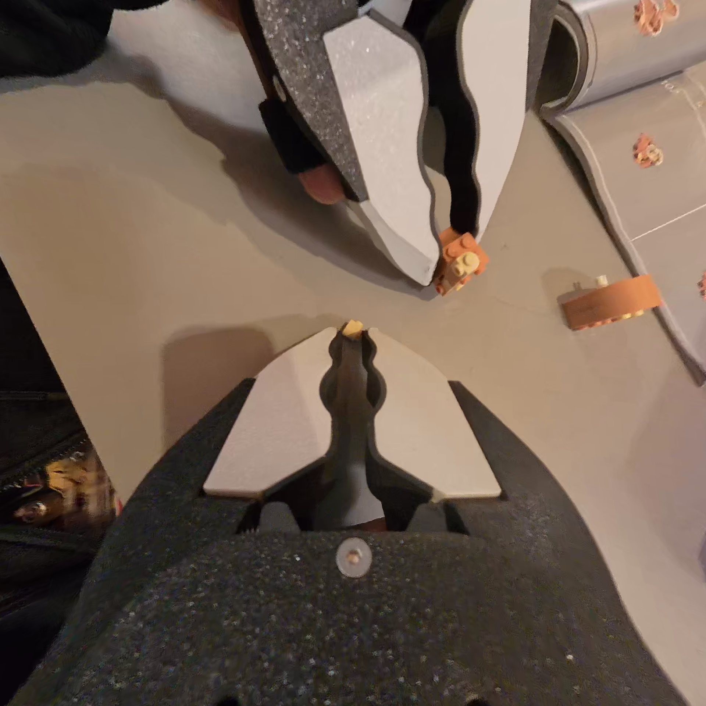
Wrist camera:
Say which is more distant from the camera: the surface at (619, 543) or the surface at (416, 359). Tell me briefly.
The surface at (619, 543) is the more distant one.
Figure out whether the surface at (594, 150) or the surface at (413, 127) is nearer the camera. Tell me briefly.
The surface at (413, 127) is closer.
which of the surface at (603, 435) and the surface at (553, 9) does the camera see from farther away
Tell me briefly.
The surface at (603, 435) is further away.
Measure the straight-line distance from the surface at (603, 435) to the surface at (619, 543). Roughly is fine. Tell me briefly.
It's about 5 centimetres.
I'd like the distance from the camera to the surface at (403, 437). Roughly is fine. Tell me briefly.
It's roughly 8 centimetres from the lens.
